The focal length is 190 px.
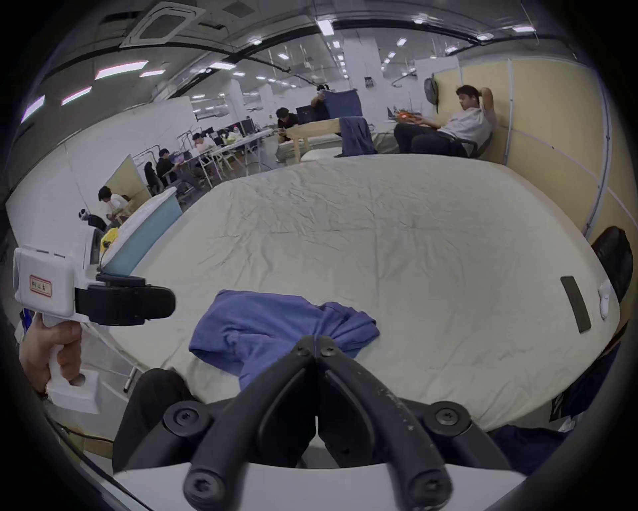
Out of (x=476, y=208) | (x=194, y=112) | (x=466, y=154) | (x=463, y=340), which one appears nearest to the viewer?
(x=463, y=340)

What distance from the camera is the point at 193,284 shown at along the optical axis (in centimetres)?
44.2

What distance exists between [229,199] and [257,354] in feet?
2.764

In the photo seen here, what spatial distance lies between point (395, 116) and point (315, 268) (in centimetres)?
678.7

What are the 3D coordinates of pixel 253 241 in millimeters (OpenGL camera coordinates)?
(-191, 42, -523)

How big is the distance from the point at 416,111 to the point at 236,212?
696.4cm

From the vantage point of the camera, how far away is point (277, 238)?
50.9 centimetres

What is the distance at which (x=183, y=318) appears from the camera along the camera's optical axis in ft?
1.180

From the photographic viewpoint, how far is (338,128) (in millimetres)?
967

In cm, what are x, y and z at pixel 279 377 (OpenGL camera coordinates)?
(-1.6, -5.0, -6.7)

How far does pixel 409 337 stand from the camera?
0.252 m

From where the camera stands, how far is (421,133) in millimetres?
1154

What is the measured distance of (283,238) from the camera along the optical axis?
0.504m

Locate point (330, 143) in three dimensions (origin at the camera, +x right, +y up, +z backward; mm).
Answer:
(114, 1187, -1759)

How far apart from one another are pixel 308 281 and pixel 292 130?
3.654 ft

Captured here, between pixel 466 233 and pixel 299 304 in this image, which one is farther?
pixel 466 233

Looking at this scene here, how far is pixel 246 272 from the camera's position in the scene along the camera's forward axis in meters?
0.433

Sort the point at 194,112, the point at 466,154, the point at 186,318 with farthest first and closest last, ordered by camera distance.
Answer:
the point at 194,112
the point at 466,154
the point at 186,318

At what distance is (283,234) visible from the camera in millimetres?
518

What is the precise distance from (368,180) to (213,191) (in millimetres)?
959

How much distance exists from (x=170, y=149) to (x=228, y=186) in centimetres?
432.4

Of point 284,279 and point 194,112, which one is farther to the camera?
point 194,112

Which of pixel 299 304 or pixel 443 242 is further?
pixel 443 242
